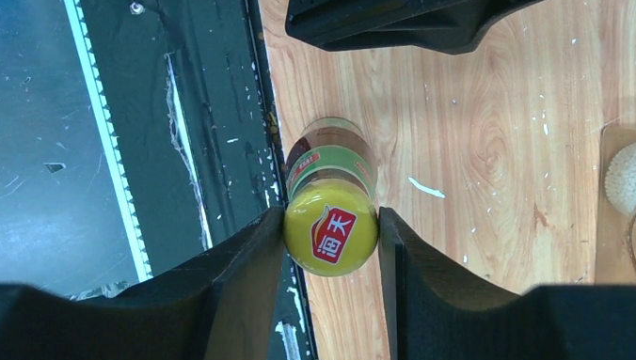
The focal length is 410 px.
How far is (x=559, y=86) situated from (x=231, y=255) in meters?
0.307

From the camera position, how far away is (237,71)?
0.311m

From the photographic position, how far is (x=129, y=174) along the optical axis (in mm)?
330

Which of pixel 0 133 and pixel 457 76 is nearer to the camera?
pixel 457 76

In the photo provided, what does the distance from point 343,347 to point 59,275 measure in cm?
24.7

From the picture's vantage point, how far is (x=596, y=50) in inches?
11.58

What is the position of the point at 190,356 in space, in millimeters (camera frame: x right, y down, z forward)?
(-18, 26, 61)

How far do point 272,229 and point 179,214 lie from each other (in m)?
0.236

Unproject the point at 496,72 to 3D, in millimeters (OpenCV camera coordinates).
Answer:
(139, -83, 302)

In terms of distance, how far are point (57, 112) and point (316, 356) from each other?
11.54 inches

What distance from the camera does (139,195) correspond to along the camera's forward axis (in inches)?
13.17

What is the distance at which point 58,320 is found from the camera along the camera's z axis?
0.039 m

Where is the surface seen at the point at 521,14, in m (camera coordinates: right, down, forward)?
(0.155, -0.126, 0.291)

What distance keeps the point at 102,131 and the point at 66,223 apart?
0.084 metres

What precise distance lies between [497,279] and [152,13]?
349 mm

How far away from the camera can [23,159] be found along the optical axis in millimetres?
331

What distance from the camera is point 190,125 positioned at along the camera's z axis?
322 millimetres

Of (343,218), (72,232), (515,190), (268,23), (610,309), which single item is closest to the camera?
(610,309)

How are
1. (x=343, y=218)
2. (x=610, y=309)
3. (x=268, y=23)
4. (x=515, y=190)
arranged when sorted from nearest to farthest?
(x=610, y=309)
(x=343, y=218)
(x=268, y=23)
(x=515, y=190)

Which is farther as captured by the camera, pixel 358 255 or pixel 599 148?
pixel 599 148

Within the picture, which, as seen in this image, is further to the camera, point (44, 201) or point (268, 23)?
point (44, 201)

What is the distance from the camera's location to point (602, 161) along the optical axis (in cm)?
31.3

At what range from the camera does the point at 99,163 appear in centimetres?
33.0
